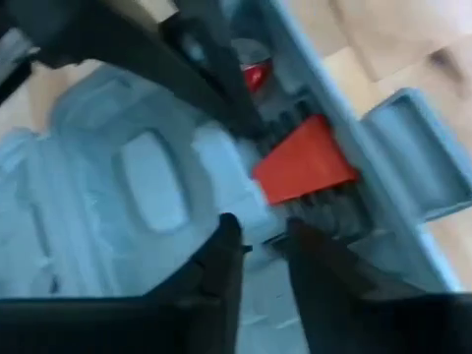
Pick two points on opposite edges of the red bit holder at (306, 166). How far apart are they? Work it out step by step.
Real size ≈ 3.6 cm
Edge pixels: (262, 189), (337, 145)
Size in the image = √((337 - 262)² + (189 - 145)²) = 87 px
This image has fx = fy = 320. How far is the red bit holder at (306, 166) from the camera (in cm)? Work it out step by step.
Depth = focal length × real size / size in the image = 320 × 3.6 / 87 = 13.2 cm
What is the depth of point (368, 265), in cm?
7.2
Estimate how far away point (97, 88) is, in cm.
16.1
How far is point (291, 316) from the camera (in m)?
0.135
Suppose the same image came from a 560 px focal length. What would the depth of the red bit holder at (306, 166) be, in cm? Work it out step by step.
Depth = focal length × real size / size in the image = 560 × 3.6 / 87 = 23.2 cm
